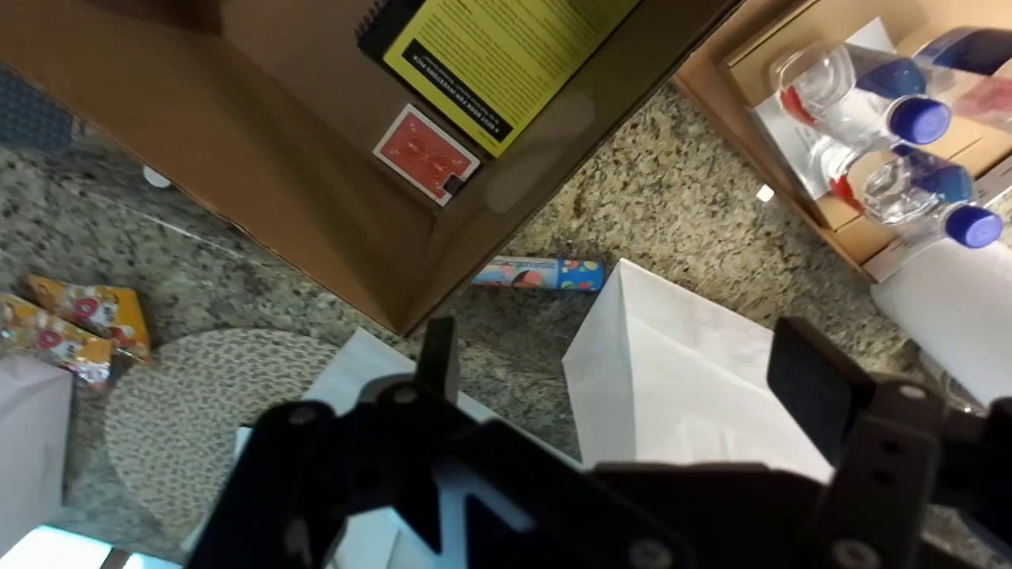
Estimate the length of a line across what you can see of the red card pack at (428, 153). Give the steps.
Actual size ≈ 6.5 cm
Edges: (407, 181), (444, 133)
Size in pixels = √((444 − 407)² + (181 − 133)²) = 61 px
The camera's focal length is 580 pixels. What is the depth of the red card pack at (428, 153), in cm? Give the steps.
Distance from the camera = focal length × actual size / size in pixels = 580 × 6.5 / 61 = 61.8 cm
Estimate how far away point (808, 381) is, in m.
0.141
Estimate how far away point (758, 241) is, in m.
0.665
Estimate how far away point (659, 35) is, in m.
0.391
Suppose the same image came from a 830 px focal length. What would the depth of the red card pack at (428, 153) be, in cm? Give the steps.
Distance from the camera = focal length × actual size / size in pixels = 830 × 6.5 / 61 = 88.4 cm
